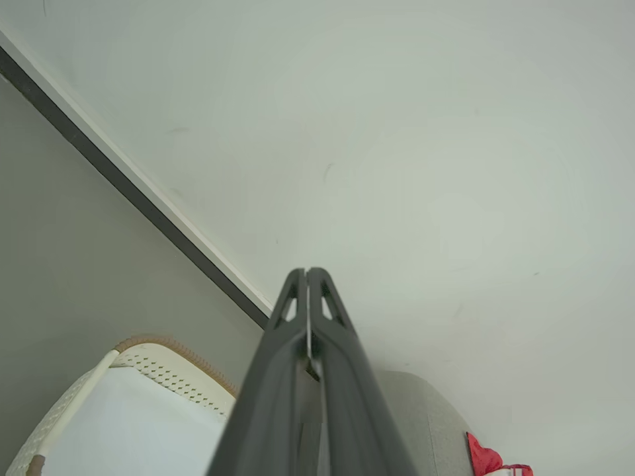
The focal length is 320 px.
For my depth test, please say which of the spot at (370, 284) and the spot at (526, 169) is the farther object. the spot at (370, 284)
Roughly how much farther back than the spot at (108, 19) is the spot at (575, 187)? 7.9 centimetres
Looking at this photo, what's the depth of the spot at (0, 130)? 48.8 centimetres
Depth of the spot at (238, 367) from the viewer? 70.0 centimetres
